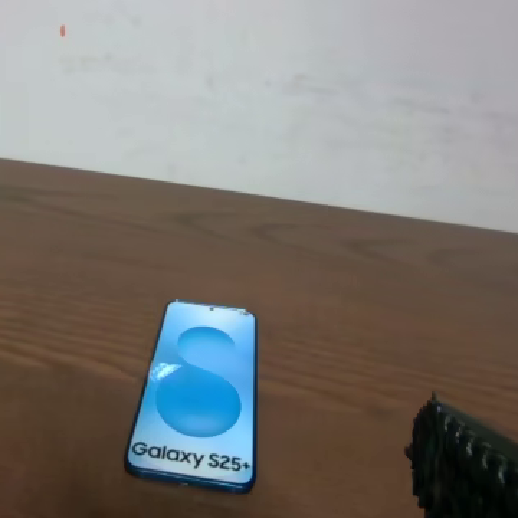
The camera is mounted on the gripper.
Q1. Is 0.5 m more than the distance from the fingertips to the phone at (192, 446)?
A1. Yep.

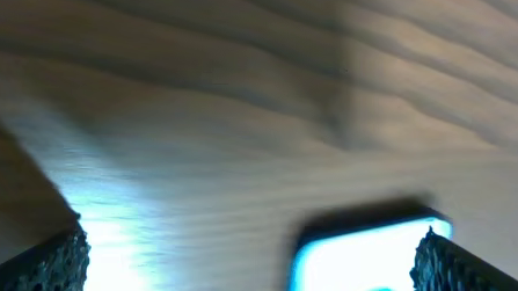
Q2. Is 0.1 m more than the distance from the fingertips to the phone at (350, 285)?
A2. Yep.

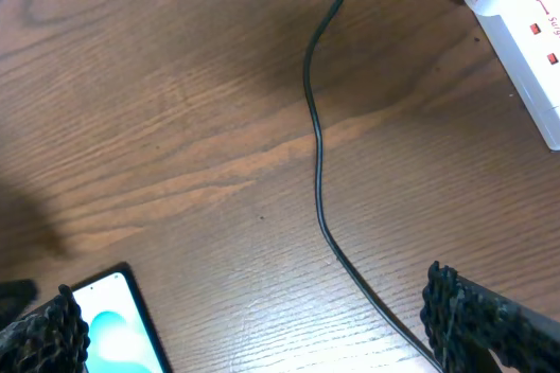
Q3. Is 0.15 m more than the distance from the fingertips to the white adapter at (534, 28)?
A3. Nope.

